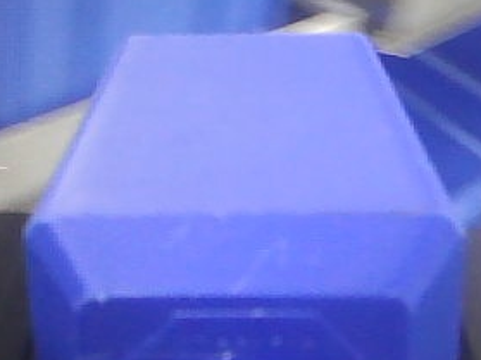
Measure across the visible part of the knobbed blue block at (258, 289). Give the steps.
True size ≈ 4.4 cm
Edge pixels: (28, 289), (461, 289)
Apparent size = 461 - 28 = 433 px
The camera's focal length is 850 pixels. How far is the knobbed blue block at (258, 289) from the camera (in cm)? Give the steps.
Distance = focal length × true size / apparent size = 850 × 4.4 / 433 = 8.6 cm
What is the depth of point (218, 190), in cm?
9.1
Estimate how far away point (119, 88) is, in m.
0.118
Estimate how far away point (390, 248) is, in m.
0.084
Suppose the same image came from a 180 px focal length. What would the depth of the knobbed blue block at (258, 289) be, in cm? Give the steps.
Distance = focal length × true size / apparent size = 180 × 4.4 / 433 = 1.8 cm
